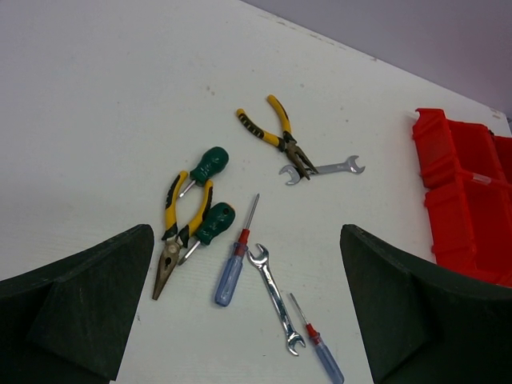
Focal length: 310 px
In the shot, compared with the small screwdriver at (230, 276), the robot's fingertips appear higher.
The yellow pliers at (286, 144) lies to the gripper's right.
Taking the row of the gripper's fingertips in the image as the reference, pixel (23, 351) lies below it.
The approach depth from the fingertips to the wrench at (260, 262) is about 11.5 cm.
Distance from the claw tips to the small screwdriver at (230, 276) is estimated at 25.2 cm.
